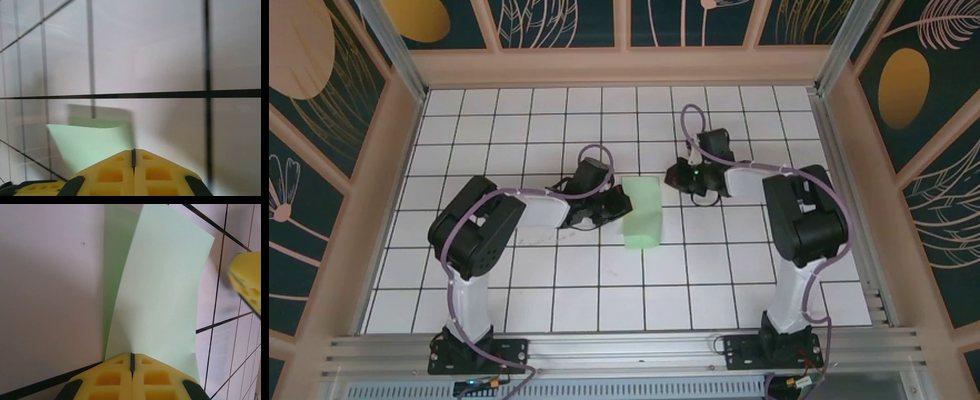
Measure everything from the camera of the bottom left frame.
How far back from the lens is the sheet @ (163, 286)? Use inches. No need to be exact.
around 4 in
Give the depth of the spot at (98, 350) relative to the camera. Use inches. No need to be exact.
around 3 in
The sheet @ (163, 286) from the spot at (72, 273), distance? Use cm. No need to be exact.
around 6 cm
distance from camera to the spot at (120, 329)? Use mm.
around 81 mm
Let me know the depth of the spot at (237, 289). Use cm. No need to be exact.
around 16 cm
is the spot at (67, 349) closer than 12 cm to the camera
yes
